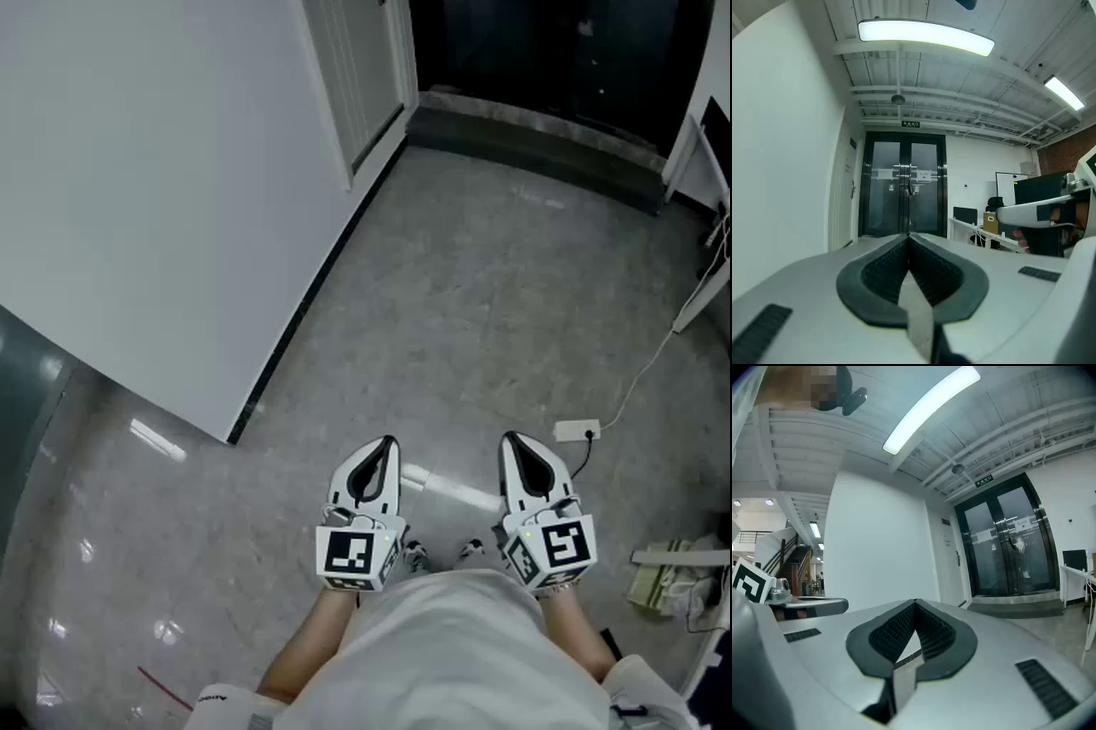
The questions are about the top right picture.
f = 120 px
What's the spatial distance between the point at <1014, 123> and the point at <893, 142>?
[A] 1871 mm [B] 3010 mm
[B] 3010 mm
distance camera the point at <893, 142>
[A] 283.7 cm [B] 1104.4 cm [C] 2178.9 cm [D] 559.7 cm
[A] 283.7 cm
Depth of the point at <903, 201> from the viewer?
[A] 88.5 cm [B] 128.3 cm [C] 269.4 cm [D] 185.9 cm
[C] 269.4 cm
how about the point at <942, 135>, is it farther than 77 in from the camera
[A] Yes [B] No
[A] Yes
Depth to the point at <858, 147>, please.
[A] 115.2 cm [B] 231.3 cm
[B] 231.3 cm
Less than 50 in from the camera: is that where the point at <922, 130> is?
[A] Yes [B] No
[B] No
